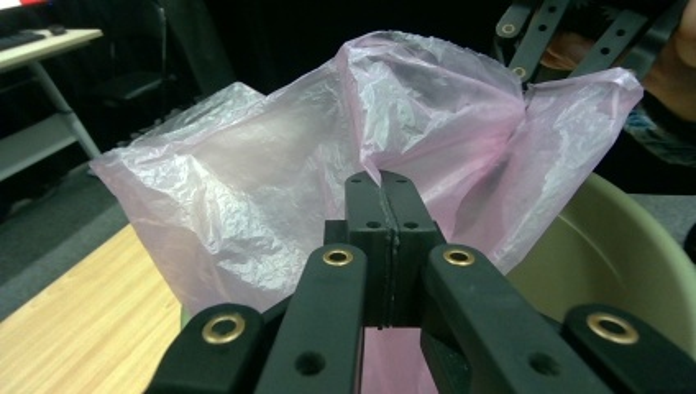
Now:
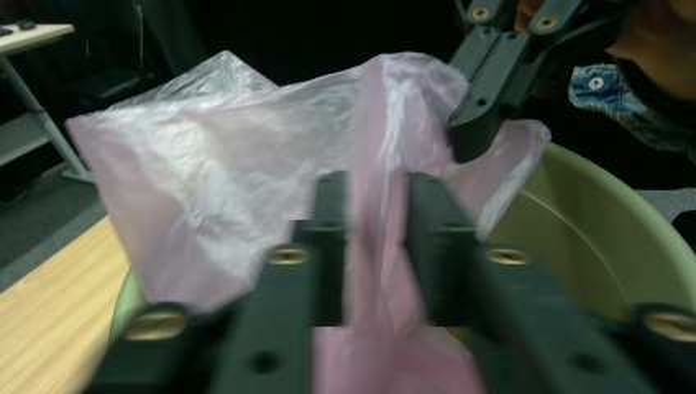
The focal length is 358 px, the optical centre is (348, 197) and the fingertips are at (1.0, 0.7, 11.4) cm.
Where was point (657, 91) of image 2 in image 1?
[668, 113]
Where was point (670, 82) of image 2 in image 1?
[678, 106]
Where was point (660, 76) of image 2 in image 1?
[670, 101]
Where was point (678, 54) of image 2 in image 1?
[682, 89]
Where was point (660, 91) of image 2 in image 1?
[671, 113]
